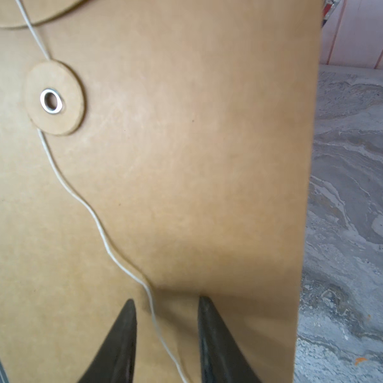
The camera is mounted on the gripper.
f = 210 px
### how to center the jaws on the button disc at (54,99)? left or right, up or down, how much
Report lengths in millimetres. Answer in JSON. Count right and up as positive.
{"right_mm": -43, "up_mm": 80}

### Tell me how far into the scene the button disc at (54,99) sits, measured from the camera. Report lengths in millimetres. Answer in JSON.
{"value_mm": 79}

